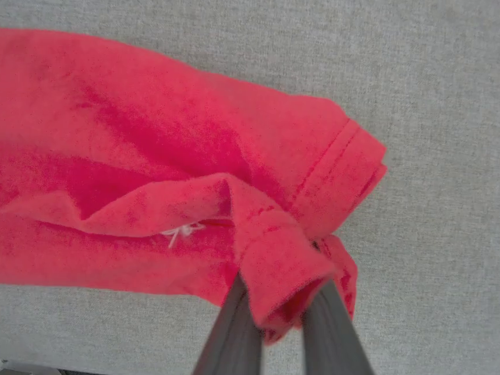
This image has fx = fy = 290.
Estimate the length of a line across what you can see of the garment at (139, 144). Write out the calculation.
Real span ≈ 12.3 cm
Edge pixels: (113, 288), (156, 53)
Span in the image = √((156 − 113)² + (288 − 53)²) = 239 px
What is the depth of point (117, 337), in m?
0.167
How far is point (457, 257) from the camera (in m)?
0.173
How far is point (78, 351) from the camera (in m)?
0.166
